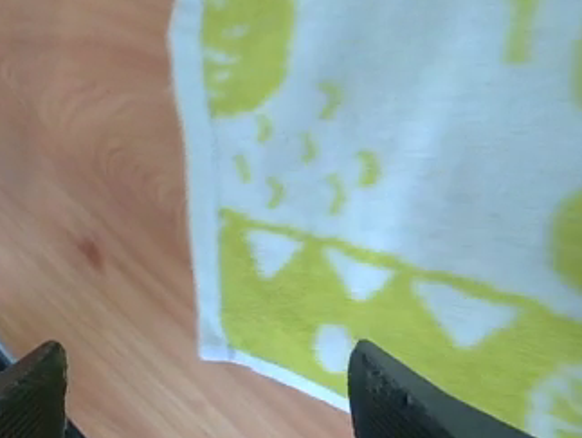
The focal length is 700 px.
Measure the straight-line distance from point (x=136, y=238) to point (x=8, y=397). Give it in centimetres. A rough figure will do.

17 cm.

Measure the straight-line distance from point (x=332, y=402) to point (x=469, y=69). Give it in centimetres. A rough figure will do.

11 cm.

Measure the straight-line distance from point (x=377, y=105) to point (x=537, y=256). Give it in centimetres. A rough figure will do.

6 cm.

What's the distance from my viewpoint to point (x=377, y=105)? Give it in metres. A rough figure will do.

0.19 m.

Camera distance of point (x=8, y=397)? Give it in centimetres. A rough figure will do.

11 cm.

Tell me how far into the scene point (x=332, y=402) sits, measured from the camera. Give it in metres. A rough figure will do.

0.23 m.

